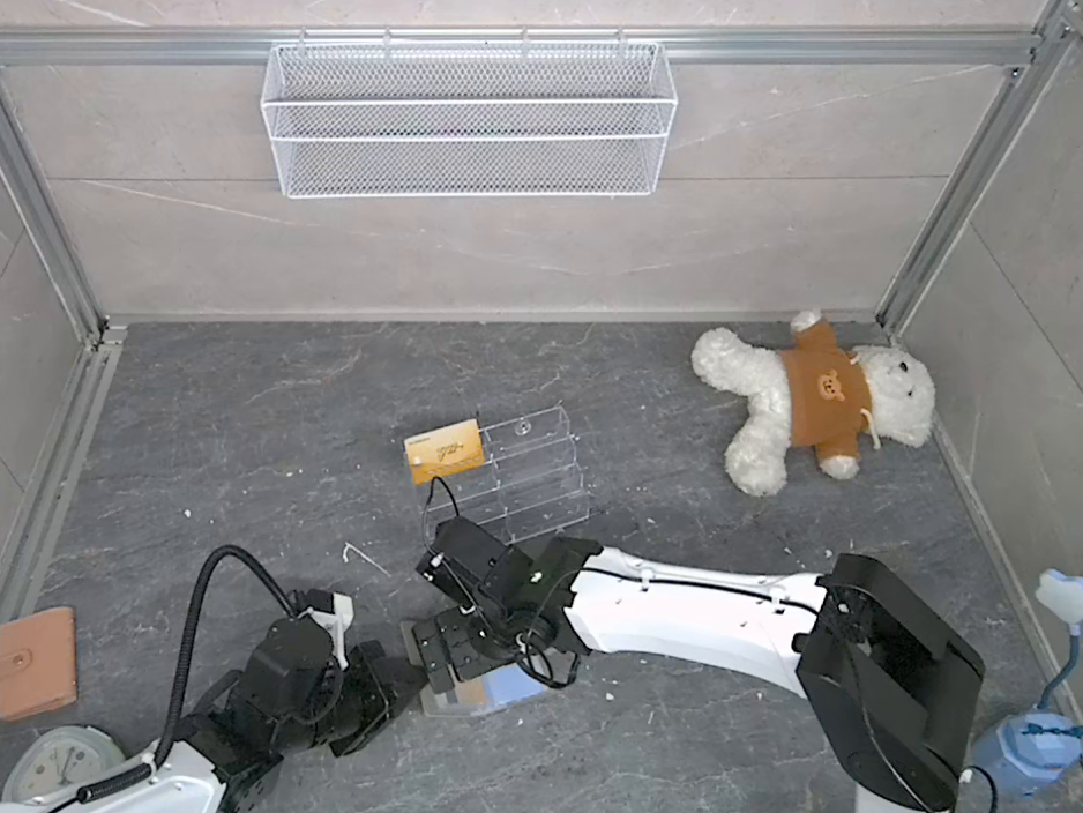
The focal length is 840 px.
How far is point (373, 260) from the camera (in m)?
1.20
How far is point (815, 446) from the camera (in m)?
1.06
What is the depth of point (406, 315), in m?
1.26
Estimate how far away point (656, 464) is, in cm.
107.8
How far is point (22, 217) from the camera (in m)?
1.08
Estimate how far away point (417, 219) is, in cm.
114.1
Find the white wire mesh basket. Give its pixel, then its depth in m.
(327, 133), 0.900 m
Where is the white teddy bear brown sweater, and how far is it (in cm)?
(827, 402), 104.5 cm
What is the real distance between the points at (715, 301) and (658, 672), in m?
0.59
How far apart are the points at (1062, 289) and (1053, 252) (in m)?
0.05
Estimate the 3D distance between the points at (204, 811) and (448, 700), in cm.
30.3
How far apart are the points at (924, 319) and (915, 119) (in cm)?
34.0
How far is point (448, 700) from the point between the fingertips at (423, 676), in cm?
3.5
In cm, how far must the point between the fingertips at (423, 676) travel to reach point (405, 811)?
12.5
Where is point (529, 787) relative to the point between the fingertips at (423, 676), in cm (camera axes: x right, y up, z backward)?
10.6, -10.1, 2.3
